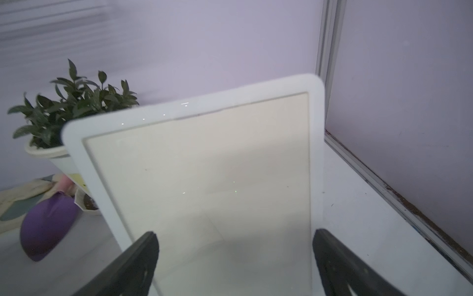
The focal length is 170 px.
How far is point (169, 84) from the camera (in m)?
0.39
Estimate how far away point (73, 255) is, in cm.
26.5
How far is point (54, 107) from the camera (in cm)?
23.7
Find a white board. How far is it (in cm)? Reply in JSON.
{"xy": [205, 167], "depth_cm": 12.2}
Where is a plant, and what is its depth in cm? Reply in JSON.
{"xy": [76, 102], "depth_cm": 24.5}
